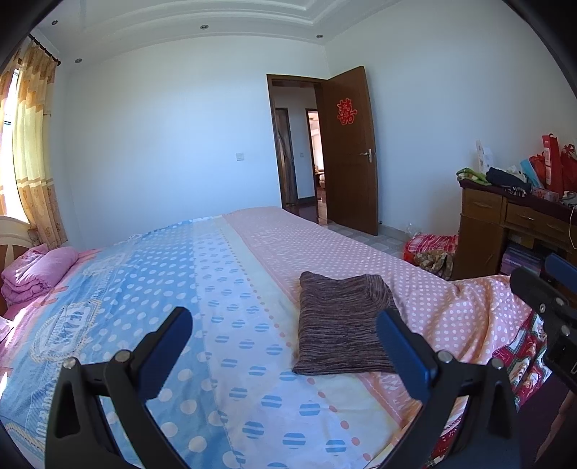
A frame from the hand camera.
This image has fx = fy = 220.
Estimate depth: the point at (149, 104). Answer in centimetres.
Estimated at 167.7 cm.
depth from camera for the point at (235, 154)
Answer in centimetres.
Its depth is about 222.7 cm.
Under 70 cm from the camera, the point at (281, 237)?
No
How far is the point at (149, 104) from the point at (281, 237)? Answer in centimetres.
Looks like 217.6 cm.
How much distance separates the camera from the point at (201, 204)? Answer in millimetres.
2210 mm or so.
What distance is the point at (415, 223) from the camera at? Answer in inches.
77.5 in from the camera.
